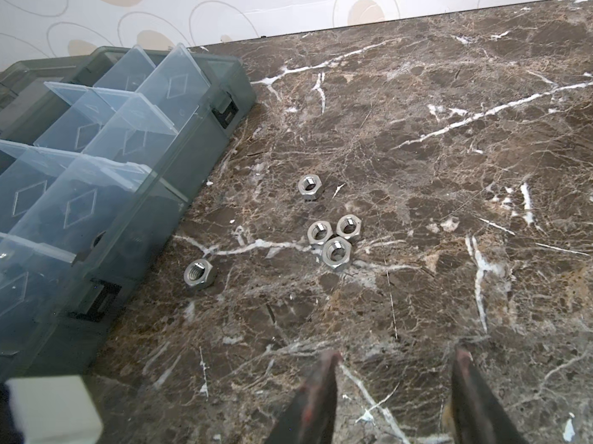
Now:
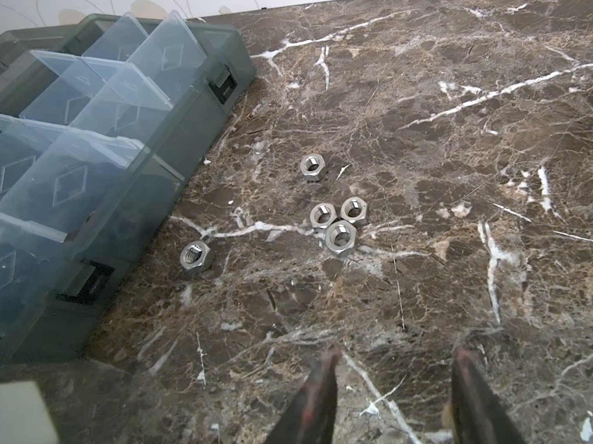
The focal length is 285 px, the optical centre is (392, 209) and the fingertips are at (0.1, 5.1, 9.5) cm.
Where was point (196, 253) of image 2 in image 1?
[199, 271]
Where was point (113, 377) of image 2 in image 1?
[118, 392]
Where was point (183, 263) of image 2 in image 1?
[187, 280]
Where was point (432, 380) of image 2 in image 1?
[423, 386]
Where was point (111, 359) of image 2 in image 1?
[117, 375]
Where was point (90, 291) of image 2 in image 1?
[98, 309]
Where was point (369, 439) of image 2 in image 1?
out of view
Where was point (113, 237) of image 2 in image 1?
[121, 256]
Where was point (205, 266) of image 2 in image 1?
[207, 282]
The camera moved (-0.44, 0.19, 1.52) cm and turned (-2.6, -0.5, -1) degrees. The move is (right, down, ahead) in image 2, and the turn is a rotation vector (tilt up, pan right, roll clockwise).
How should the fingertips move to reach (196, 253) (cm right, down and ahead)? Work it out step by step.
Same point in image 1: (199, 271)
Lens distortion: small
With the camera's turn undone = (199, 271) rotated by (2.6, 0.5, 1) degrees = (203, 254)
Shift in x = 203 - 196 = 7 px, too small to triangulate
Estimated depth: about 23.2 cm
Right of the camera: about -16.0 cm
Down from the camera: about 3.4 cm
Offset = (right, down, depth) - fingertips = (-16.0, 3.4, 23.2) - (0.1, 5.1, 9.5) = (-16.1, -1.7, 13.7) cm
Would closing now pinch that exact spot? no
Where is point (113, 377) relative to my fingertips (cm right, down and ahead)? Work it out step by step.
Same point in image 1: (118, 392)
Lens distortion: small
With the camera's turn undone = (118, 392) rotated by (2.6, 0.5, 1) degrees = (127, 368)
Shift in x = 127 - 113 = 14 px
Pixels from centre = 127 - 392 = -265 px
Depth = (focal length * move right - pixels from centre * move ahead) / shift = (285 * (-0.44) - (-265) * 1.52) / 14 = (-125.4 - (-402.8)) / 14 = 277.4 / 14 = 19.8 cm
Right of the camera: about -19.5 cm
Down from the camera: about 11.0 cm
Offset = (right, down, depth) - fingertips = (-19.5, 11.0, 19.8) - (0.1, 5.1, 9.5) = (-19.6, 5.9, 10.3) cm
Would closing now pinch that exact spot? no
